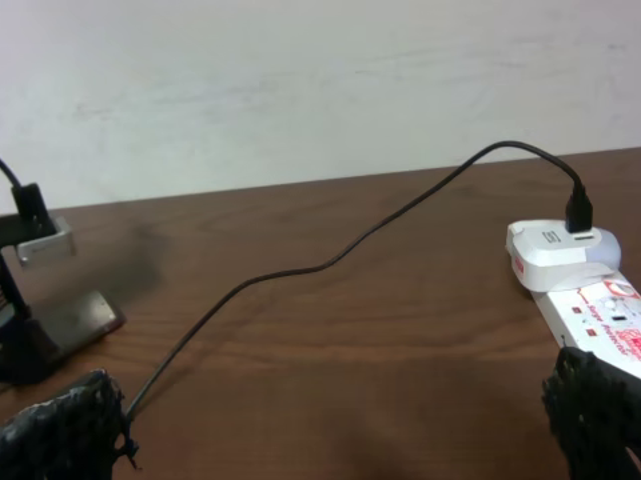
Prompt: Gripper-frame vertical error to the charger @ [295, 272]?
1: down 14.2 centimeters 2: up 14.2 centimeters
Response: 1

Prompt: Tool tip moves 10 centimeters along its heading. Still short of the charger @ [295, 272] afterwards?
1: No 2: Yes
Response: 2

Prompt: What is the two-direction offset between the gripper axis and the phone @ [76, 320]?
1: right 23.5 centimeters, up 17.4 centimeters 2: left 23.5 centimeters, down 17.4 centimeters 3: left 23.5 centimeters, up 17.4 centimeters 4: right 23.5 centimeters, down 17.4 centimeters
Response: 2

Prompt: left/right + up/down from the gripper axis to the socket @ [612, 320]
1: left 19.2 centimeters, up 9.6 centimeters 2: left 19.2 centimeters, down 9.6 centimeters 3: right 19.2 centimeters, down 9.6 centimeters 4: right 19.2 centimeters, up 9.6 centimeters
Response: 3

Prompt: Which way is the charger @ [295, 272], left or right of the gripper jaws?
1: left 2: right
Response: 1

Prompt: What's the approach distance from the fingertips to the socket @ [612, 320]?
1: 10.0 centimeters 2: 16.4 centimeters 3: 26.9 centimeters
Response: 2

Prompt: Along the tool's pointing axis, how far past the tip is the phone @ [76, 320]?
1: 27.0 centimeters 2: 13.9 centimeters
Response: 1

